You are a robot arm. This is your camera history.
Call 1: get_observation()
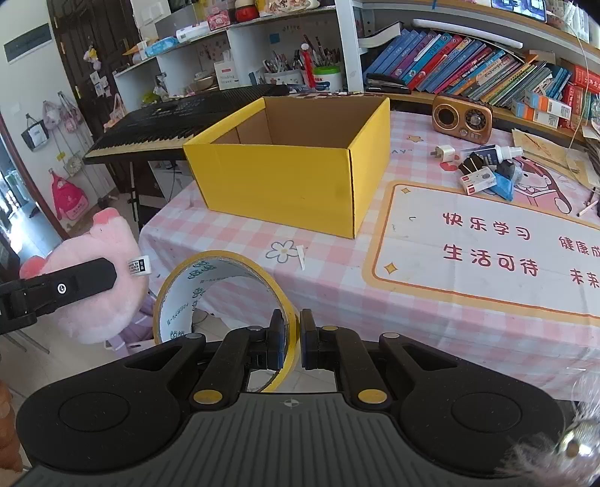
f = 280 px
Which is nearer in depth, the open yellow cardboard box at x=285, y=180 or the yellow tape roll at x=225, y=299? the open yellow cardboard box
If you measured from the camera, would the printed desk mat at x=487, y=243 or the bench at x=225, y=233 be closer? the printed desk mat
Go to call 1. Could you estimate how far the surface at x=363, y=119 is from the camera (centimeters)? 41.1 cm
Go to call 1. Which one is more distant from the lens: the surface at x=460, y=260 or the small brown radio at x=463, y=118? the small brown radio at x=463, y=118
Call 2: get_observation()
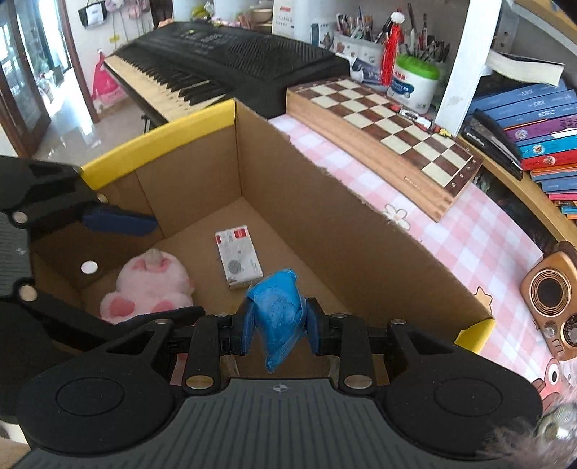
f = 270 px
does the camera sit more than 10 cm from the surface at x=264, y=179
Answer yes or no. yes
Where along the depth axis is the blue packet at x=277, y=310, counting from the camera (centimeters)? 12.8 cm
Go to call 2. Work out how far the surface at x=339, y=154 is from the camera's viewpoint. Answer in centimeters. 33.9 cm
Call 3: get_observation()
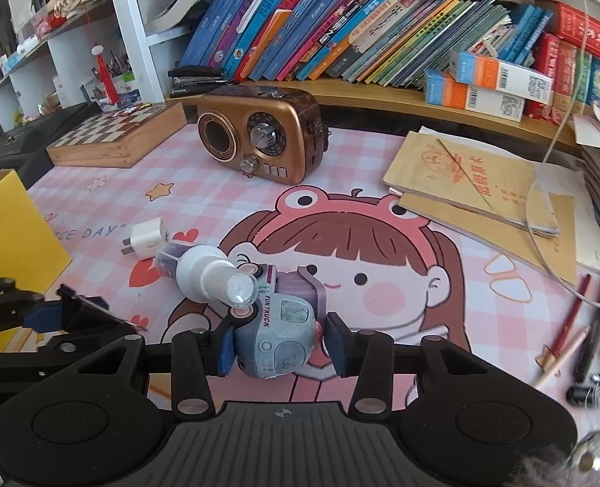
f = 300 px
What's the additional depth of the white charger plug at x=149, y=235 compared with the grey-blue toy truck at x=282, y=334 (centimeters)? 11.3 cm
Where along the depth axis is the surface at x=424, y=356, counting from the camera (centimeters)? 7.7 cm
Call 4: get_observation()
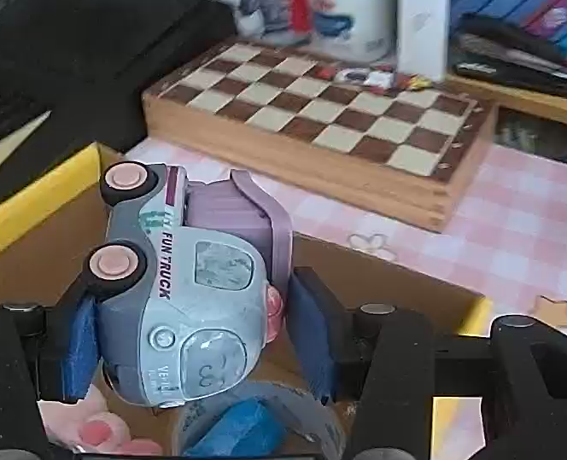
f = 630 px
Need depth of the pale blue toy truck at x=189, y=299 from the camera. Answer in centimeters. 11.4 cm
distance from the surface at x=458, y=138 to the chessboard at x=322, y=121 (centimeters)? 10.9 cm
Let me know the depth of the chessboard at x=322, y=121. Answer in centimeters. 50.5 cm
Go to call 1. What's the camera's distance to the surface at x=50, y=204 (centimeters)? 173.7 cm
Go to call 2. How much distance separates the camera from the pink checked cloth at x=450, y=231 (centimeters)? 27.3 cm
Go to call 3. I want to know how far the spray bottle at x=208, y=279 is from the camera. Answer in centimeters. 12.0 cm
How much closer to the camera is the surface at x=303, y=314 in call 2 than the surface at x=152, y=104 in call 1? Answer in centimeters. 91.7 cm
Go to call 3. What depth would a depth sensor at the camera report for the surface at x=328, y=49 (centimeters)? 38.7 cm
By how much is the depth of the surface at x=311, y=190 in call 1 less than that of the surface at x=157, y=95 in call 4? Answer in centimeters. 24.3 cm
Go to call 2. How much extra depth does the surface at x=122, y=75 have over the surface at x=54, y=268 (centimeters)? 37.3 cm
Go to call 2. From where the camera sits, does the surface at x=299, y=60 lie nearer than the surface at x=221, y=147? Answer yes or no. no
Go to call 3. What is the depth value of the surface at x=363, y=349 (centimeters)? 9.3 cm
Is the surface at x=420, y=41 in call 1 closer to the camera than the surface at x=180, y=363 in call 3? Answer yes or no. no
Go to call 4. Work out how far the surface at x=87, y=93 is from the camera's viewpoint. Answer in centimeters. 57.0 cm
